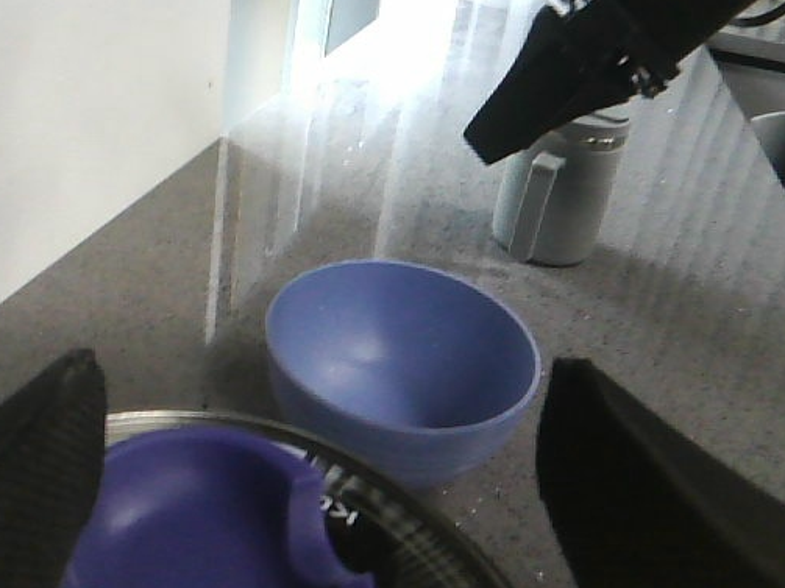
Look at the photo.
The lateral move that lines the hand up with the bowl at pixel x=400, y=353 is 4.7 cm right.
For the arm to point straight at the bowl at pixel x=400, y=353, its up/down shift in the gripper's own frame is 18.6 cm down.
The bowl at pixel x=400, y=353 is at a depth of 46.8 cm.
